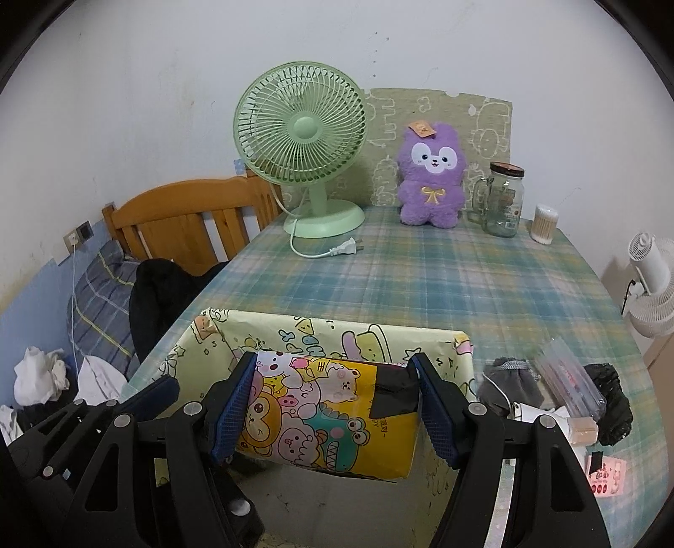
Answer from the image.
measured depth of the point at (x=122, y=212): 79.7 centimeters
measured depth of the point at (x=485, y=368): 22.6 centimeters
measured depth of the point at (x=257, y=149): 35.1 centimeters
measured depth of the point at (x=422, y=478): 14.2 centimeters
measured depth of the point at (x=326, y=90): 30.8 centimeters
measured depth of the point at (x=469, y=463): 5.0 centimeters
